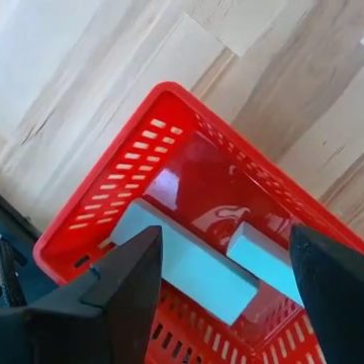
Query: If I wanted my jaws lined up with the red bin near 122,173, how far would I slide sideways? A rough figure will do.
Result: Laterally, the red bin near 122,173 lies away from the gripper tips by 5 centimeters to the left.
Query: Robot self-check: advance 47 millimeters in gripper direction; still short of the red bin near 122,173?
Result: Yep.
